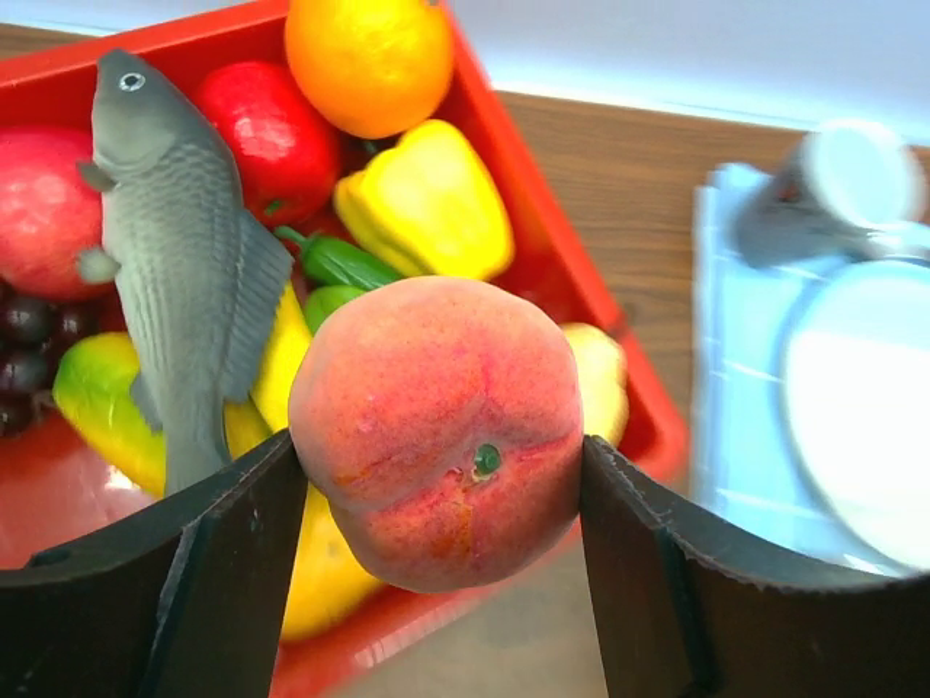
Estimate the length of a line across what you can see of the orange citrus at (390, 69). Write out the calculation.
Physical size ~ 7.2 cm
Edge pixels: (289, 69), (452, 69)
Size in pixels = 452 - 289 = 163 px
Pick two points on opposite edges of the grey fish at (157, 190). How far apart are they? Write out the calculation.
Physical size ~ 15.0 cm
Edge pixels: (105, 55), (238, 401)
Size in pixels = sqrt((238 - 105)**2 + (401 - 55)**2) = 371 px
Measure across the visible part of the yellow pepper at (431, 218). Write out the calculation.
Physical size ~ 7.0 cm
Edge pixels: (379, 257), (490, 176)
Size in pixels = sqrt((490 - 379)**2 + (257 - 176)**2) = 137 px
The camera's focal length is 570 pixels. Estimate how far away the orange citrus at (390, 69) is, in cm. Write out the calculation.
Depth = focal length * physical size / size in pixels = 570 * 7.2 / 163 = 25.2 cm
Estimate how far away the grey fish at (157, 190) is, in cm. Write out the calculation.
Depth = focal length * physical size / size in pixels = 570 * 15.0 / 371 = 23.0 cm
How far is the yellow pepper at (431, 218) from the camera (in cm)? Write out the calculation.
Depth = focal length * physical size / size in pixels = 570 * 7.0 / 137 = 29.1 cm
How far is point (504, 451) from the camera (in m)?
0.128
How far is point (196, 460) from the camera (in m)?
0.210
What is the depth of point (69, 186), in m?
0.232
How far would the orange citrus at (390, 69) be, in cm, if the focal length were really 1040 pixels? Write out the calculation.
Depth = focal length * physical size / size in pixels = 1040 * 7.2 / 163 = 45.9 cm
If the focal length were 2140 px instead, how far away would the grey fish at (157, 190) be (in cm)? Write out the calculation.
Depth = focal length * physical size / size in pixels = 2140 * 15.0 / 371 = 86.5 cm
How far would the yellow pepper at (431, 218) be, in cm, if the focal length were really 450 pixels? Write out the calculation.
Depth = focal length * physical size / size in pixels = 450 * 7.0 / 137 = 23.0 cm
